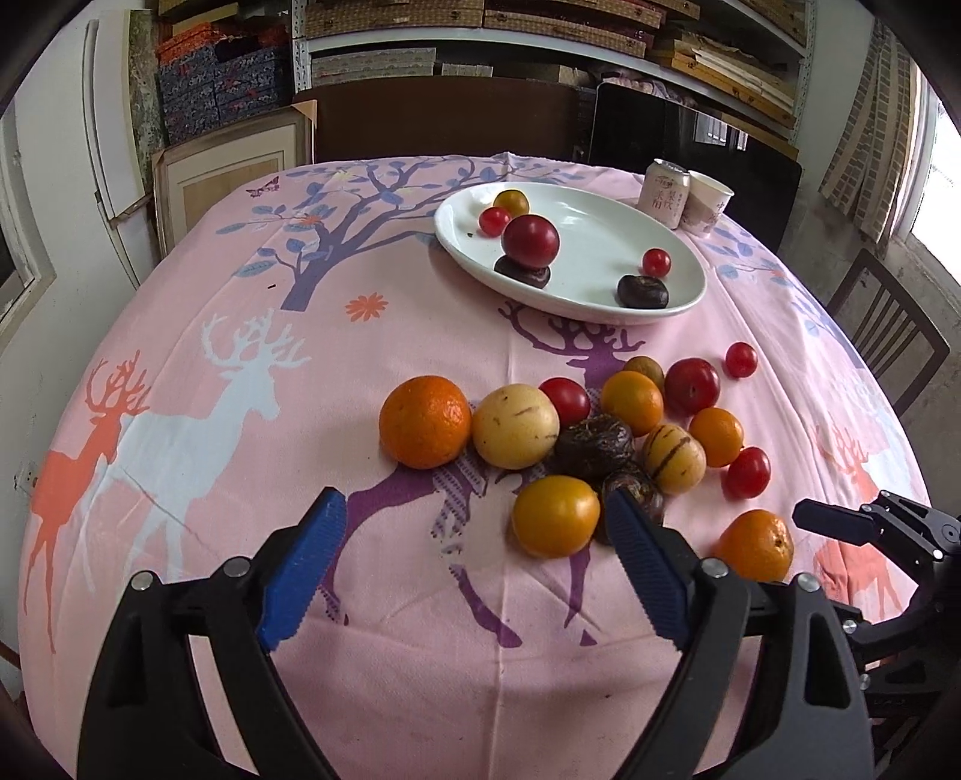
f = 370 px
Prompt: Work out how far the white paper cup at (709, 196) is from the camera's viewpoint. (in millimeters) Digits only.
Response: 368

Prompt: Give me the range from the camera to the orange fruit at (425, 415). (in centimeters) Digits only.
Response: 16.2

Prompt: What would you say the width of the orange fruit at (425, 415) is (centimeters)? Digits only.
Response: 4.3

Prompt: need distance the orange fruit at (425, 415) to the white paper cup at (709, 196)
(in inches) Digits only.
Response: 18.9

